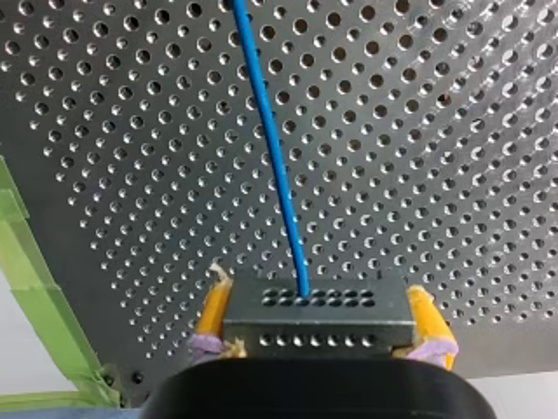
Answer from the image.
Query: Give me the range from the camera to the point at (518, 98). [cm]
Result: roughly 32 centimeters
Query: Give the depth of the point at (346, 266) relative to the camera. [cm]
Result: roughly 41 centimeters
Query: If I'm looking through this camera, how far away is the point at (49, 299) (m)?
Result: roughly 0.45 meters
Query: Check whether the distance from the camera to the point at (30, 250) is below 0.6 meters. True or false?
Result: true
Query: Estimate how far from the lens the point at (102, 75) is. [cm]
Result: roughly 35 centimeters
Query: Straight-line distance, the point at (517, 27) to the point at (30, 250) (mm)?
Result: roughly 383 millimeters
